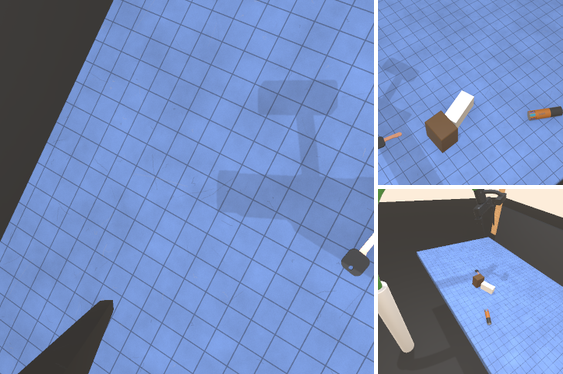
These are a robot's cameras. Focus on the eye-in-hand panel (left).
**How far away from the viewer does the key seen at 360,255 sit?
[A] 32.0 cm [B] 64.5 cm**
[A]

**Which is farther out, pixel 179,54 or pixel 53,52?
[A] pixel 53,52 [B] pixel 179,54**
[A]

**Between pixel 364,365 and pixel 139,329, which is nearer the lens?
[A] pixel 364,365 [B] pixel 139,329**
[A]

**From the camera, how far is pixel 36,43?
[A] 21.5 cm [B] 73.1 cm [C] 48.6 cm [D] 32.4 cm**
[C]

**How far from pixel 139,329 is the key seen at 360,255?
[A] 23.8 cm [B] 13.6 cm**
[A]

**is pixel 251,357 more distant from the lens than pixel 12,188
[A] No [B] Yes**
[A]

**Give an estimate of the distance between pixel 53,52 and pixel 36,43.
[A] 19.4 cm [B] 10.4 cm [C] 3.0 cm [D] 5.6 cm**
[C]

